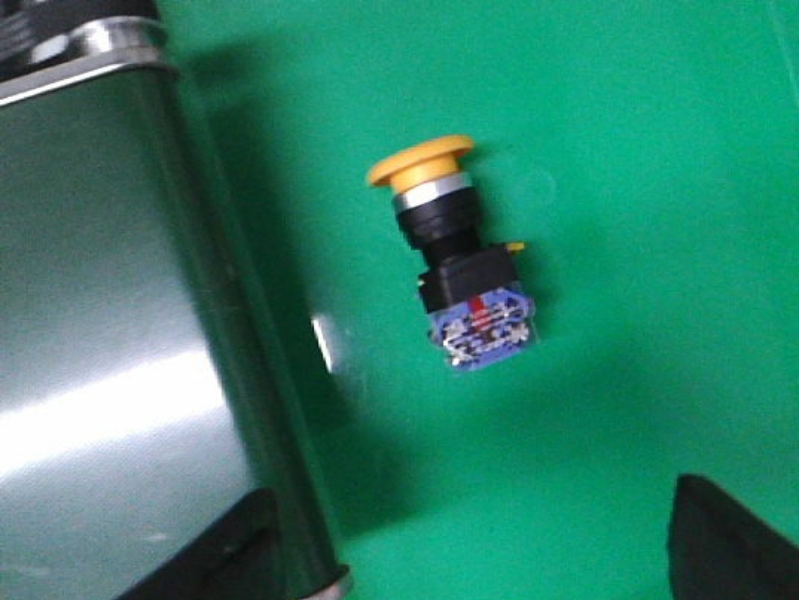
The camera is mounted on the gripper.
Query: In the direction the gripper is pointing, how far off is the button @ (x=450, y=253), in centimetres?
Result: approximately 14.0 cm
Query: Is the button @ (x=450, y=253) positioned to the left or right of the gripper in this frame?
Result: left
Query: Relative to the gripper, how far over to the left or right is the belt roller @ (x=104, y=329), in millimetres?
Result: left 102 mm
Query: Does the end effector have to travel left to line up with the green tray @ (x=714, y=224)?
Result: nope
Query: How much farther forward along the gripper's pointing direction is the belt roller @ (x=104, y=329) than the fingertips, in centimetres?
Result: approximately 8.7 cm
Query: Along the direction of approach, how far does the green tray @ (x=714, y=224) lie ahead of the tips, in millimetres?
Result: approximately 178 mm
